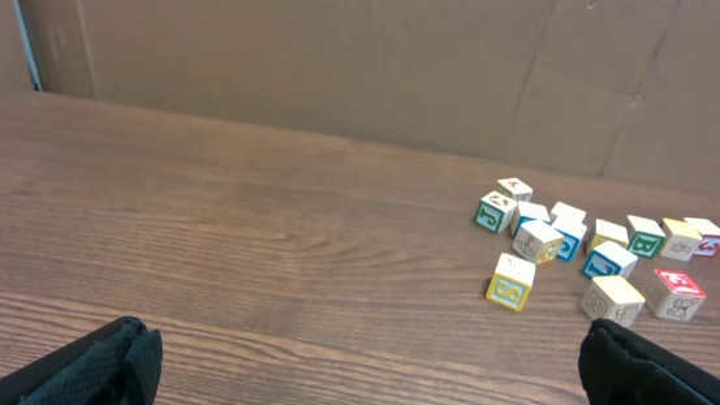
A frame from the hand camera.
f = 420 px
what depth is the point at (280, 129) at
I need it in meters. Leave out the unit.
0.614
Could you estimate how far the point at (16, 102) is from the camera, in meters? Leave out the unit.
0.587
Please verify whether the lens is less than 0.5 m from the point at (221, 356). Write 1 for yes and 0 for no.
1
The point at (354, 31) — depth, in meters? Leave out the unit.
0.552
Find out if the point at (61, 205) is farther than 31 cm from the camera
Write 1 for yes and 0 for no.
1
